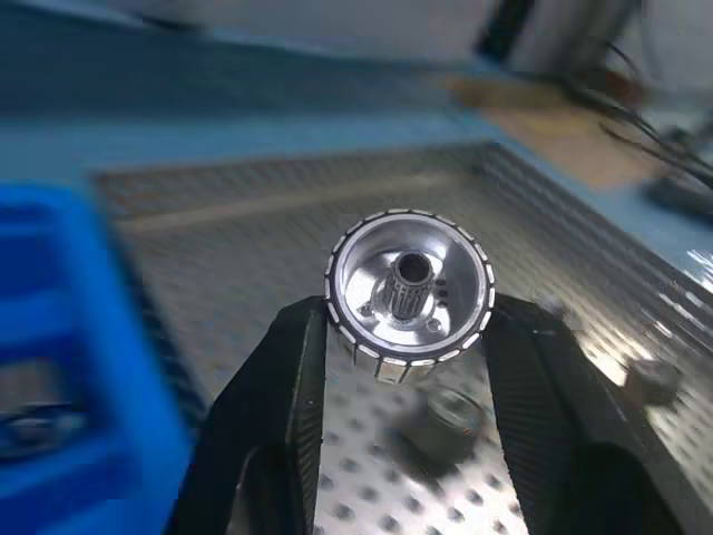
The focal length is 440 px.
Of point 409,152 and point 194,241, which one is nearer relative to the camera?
point 194,241

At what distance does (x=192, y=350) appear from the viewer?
222 mm

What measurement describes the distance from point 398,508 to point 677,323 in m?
0.318

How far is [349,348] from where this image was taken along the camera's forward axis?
9.8 centimetres

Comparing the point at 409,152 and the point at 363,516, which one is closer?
the point at 363,516

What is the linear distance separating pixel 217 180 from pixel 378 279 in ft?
0.720

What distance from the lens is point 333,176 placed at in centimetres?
35.3

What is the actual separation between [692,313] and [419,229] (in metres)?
0.389

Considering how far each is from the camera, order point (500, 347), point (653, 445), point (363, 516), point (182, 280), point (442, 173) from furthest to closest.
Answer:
point (442, 173), point (182, 280), point (363, 516), point (500, 347), point (653, 445)

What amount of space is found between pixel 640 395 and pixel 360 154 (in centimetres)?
26.9

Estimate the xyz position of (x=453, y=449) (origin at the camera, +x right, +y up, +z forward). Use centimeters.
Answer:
(4.9, -9.3, 22.4)

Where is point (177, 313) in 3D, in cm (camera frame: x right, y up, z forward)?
(-9.9, -2.5, 23.8)

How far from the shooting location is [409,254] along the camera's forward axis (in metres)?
0.096

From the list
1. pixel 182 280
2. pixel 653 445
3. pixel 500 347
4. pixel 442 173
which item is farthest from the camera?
pixel 442 173

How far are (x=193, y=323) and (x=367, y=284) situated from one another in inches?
6.40

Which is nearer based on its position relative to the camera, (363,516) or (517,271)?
(363,516)

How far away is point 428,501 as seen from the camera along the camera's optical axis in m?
0.201

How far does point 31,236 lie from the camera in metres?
0.188

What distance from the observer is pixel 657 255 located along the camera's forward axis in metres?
0.394

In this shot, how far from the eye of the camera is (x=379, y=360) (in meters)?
0.092

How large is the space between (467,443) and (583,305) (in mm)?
197

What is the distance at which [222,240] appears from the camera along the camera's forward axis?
0.298 metres

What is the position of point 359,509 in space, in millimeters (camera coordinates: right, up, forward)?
(0, -105, 189)
